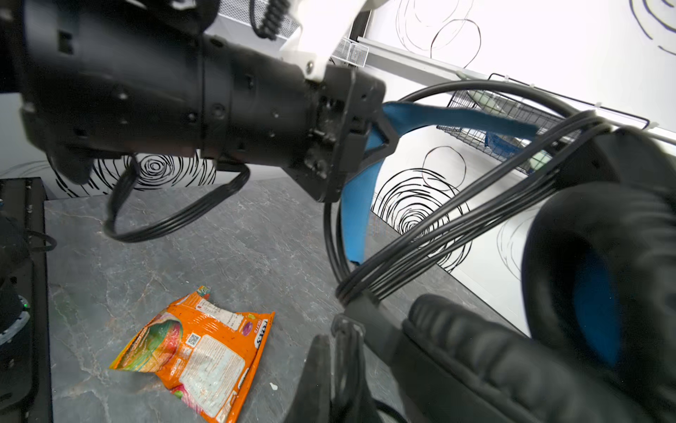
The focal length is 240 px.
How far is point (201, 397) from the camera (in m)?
0.263
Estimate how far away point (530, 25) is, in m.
0.489
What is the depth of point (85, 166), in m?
0.093
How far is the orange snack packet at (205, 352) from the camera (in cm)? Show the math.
Real size ≈ 14.0 cm
Endpoints: (144, 326), (254, 373)
Size in pixels = √((254 − 144)² + (373 − 326)²) = 120 px
Depth = focal length × real size / size in pixels = 240 × 14.0 / 120 = 28.0 cm
